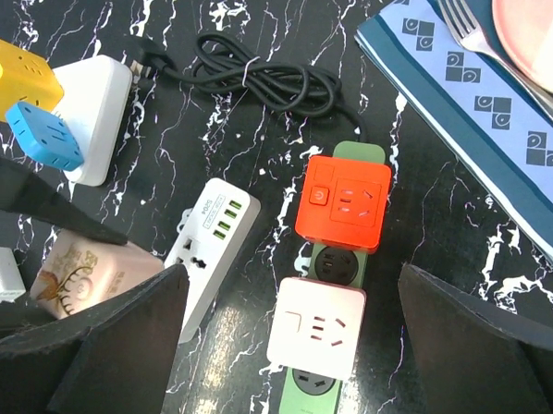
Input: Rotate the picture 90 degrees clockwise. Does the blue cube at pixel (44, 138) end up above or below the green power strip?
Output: above
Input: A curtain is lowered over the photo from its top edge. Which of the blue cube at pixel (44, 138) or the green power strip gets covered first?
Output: the blue cube
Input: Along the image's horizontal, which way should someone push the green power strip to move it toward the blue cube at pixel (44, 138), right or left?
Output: left
